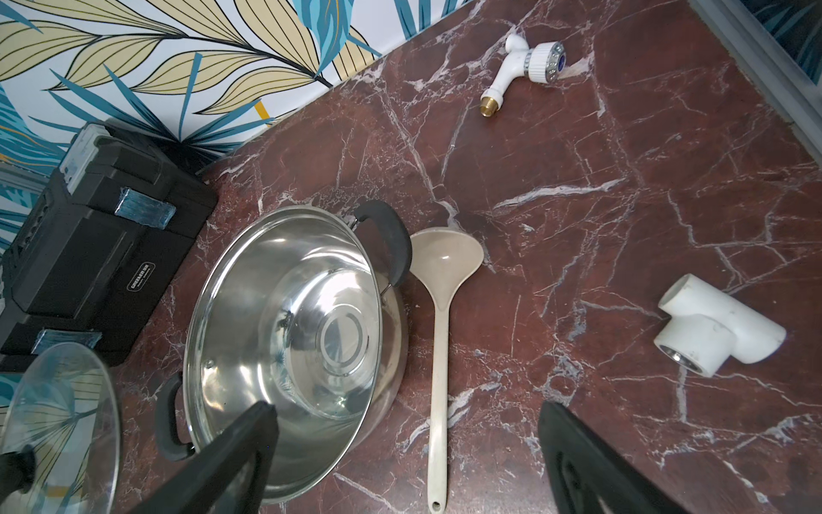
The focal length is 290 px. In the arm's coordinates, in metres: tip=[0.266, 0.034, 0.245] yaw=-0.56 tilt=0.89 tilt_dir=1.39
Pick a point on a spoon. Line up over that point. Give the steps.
Spoon: at (446, 261)
Going straight down, the gripper lands at: (500, 383)
Error right in the picture ~ -0.044 m
Error up in the picture ~ 0.120 m
Picture right, in the arm's axes = (cos(yaw), sin(yaw)) = (cos(-0.56), sin(-0.56)) = (0.847, -0.531)
Picture up, in the arm's axes = (-sin(yaw), cos(yaw)) = (0.531, 0.847)
Move = error right * picture right + error up * picture up = -0.044 * (0.847, -0.531) + 0.120 * (0.531, 0.847) = (0.026, 0.125) m
Target = tip + move = (0.266, 0.034) + (0.026, 0.125) = (0.292, 0.159) m
Length of the move = sqrt(0.026**2 + 0.125**2) = 0.128 m
Lined up before the move (within 0.02 m)? 0.128 >= 0.02, so no
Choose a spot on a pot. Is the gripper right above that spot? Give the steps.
Pot: at (298, 330)
Going straight down, the gripper lands at: (500, 383)
Error right in the picture ~ -0.276 m
Error up in the picture ~ 0.057 m
Picture right, in the arm's axes = (cos(yaw), sin(yaw)) = (cos(-0.56), sin(-0.56)) = (0.847, -0.531)
Picture up, in the arm's axes = (-sin(yaw), cos(yaw)) = (0.531, 0.847)
Move = error right * picture right + error up * picture up = -0.276 * (0.847, -0.531) + 0.057 * (0.531, 0.847) = (-0.204, 0.195) m
Target = tip + move = (0.266, 0.034) + (-0.204, 0.195) = (0.062, 0.229) m
Length of the move = sqrt((-0.204)**2 + 0.195**2) = 0.282 m
Lined up (within 0.02 m)? 0.282 >= 0.02, so no
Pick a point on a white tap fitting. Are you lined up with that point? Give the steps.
White tap fitting: at (540, 61)
Going straight down, the gripper lands at: (500, 383)
Error right in the picture ~ 0.083 m
Error up in the picture ~ 0.323 m
Picture right, in the arm's axes = (cos(yaw), sin(yaw)) = (cos(-0.56), sin(-0.56)) = (0.847, -0.531)
Picture up, in the arm's axes = (-sin(yaw), cos(yaw)) = (0.531, 0.847)
Move = error right * picture right + error up * picture up = 0.083 * (0.847, -0.531) + 0.323 * (0.531, 0.847) = (0.242, 0.230) m
Target = tip + move = (0.266, 0.034) + (0.242, 0.230) = (0.508, 0.264) m
Length of the move = sqrt(0.242**2 + 0.230**2) = 0.334 m
Lined up (within 0.02 m)? 0.334 >= 0.02, so no
